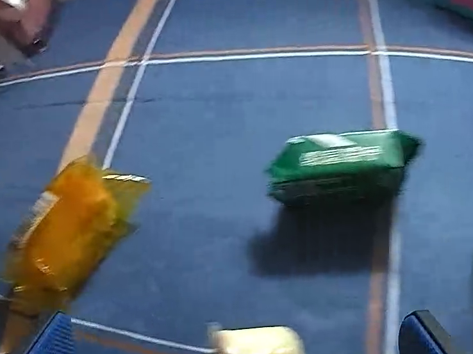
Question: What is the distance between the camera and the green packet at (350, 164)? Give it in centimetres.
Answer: around 19.5 cm

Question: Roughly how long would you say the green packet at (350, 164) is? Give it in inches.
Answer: around 3.0 in

